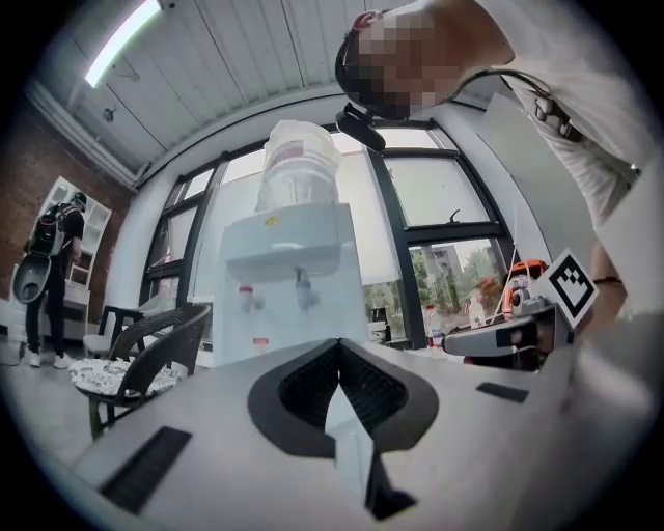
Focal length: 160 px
which is deeper point (392, 163) or point (278, 335)
A. point (392, 163) B. point (278, 335)
=> A. point (392, 163)
Where along the depth axis is point (421, 239), counting from the camera?
A. 1.86 meters B. 0.90 meters
=> B. 0.90 meters
closest to cam between point (406, 146) and point (331, 243)?
A. point (331, 243) B. point (406, 146)
=> A. point (331, 243)
What's the depth of point (398, 185) in this frame?
A. 1.06 meters B. 1.95 meters
=> A. 1.06 meters
